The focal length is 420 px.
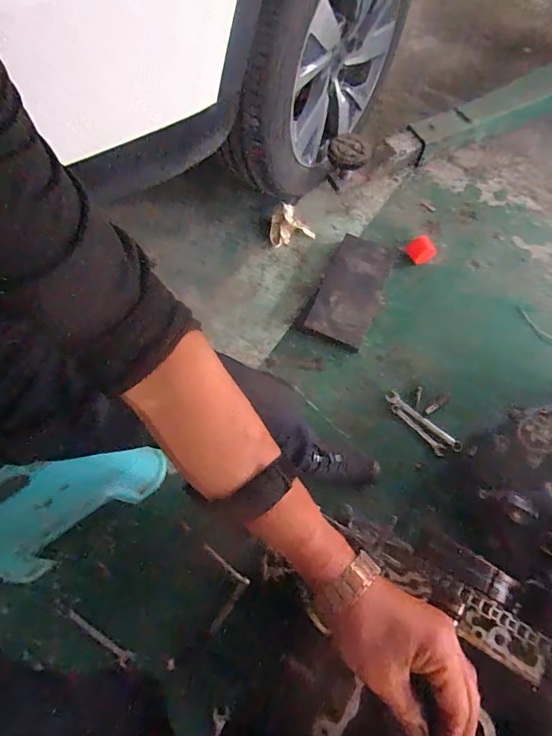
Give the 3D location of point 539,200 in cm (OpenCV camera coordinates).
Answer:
(77.5, -49.4, 119.4)

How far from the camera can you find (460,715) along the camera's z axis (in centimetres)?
27.9

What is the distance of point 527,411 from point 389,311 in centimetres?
39.4

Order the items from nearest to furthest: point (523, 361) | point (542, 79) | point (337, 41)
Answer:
point (337, 41)
point (523, 361)
point (542, 79)

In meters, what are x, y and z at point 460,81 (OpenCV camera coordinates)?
(0.643, -0.997, 1.403)

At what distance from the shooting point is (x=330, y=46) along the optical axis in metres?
0.87

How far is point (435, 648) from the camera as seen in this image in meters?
0.28

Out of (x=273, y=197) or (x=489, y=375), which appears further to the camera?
(x=273, y=197)

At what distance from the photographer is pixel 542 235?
115.5 cm

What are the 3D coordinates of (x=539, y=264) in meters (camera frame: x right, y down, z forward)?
(0.723, -0.284, 1.123)

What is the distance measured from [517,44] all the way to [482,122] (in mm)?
831

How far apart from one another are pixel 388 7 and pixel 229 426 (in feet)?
3.85

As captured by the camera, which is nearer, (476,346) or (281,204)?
(476,346)

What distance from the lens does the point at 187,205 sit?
115.5cm

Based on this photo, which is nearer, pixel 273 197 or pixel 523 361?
pixel 523 361

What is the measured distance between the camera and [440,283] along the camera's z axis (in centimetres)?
111.2

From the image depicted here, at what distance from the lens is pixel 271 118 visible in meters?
1.03

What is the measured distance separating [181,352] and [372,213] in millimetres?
1072

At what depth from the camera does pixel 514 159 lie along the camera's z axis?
124.1 centimetres

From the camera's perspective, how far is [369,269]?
3.644ft

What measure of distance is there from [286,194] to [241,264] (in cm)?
25.5

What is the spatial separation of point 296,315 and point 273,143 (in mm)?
462

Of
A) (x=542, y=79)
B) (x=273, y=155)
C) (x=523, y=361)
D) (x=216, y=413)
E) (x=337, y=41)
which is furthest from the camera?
(x=542, y=79)
